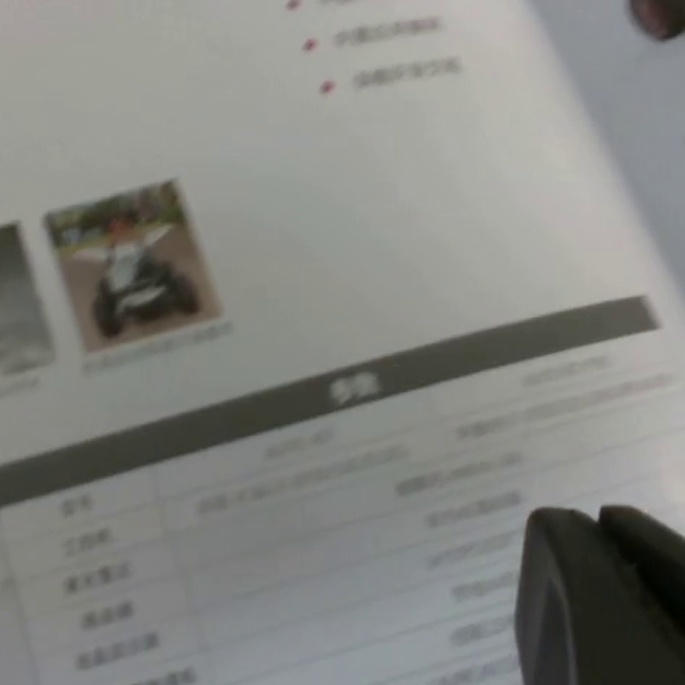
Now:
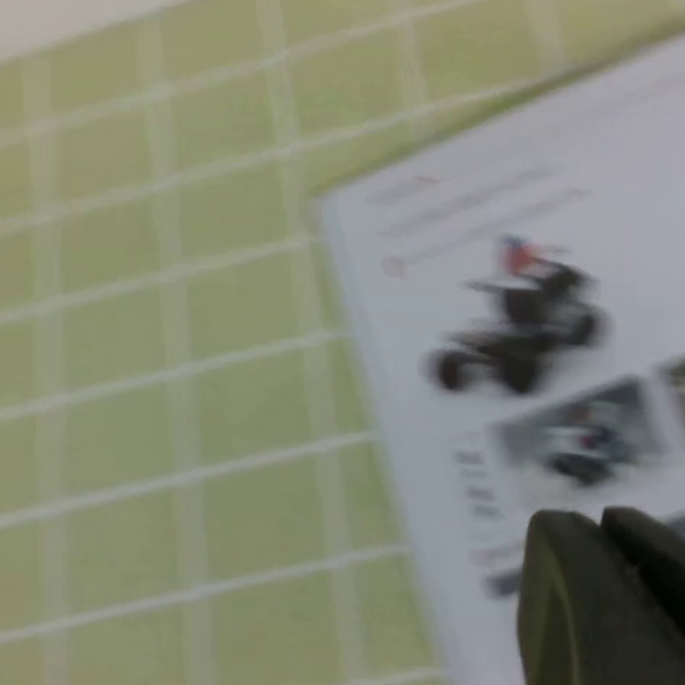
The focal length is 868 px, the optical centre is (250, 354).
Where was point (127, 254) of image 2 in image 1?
out of view
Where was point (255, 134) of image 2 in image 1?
out of view
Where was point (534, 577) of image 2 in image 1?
on the gripper
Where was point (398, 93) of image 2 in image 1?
out of view
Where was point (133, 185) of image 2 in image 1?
out of view
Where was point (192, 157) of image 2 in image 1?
out of view
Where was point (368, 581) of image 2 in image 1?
out of view
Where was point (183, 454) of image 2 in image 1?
out of view
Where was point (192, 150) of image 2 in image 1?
out of view
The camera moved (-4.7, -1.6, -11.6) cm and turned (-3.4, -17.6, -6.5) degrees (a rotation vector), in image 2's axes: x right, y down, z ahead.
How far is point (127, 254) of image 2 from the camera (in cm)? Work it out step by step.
Match in image 1: out of view, so can't triangulate
Estimated depth: about 35.5 cm
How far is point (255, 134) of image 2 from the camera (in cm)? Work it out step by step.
Match in image 1: out of view, so can't triangulate
Estimated depth: about 36.0 cm
